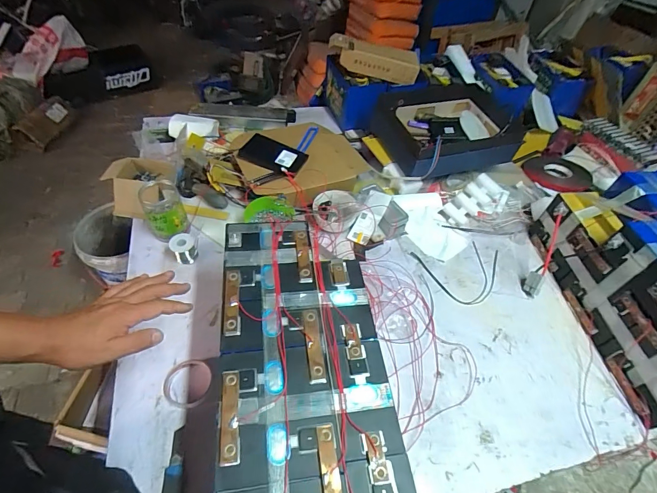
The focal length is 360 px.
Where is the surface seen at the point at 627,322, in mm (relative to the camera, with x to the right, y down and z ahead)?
(576, 146, 695)

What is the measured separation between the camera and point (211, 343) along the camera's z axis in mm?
718

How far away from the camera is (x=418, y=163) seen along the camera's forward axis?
91.1 centimetres

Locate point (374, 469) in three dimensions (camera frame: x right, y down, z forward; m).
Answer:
(0.054, 0.261, 0.422)

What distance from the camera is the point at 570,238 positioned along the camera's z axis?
2.656 ft

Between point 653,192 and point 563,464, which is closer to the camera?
point 563,464

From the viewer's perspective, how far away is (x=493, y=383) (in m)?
0.704

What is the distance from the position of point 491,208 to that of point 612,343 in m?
0.411

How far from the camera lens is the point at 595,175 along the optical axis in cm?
108.6

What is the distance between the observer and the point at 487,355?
740 mm

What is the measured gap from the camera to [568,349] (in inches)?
30.04

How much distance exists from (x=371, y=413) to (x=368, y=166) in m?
0.711

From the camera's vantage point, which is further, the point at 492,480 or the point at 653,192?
the point at 653,192

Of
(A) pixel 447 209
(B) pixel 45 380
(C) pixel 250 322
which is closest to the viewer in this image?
(C) pixel 250 322

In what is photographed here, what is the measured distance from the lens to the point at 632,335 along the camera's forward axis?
691 mm

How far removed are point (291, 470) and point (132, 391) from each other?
390 mm

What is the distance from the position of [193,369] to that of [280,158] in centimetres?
54.1

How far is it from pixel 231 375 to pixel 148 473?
0.261 meters

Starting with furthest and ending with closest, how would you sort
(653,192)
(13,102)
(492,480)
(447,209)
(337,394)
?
(13,102) → (447,209) → (653,192) → (492,480) → (337,394)

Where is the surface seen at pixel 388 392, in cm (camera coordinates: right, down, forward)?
(8.1, 19.7, 48.6)

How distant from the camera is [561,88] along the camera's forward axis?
1.231 metres

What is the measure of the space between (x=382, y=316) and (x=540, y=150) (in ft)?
2.718
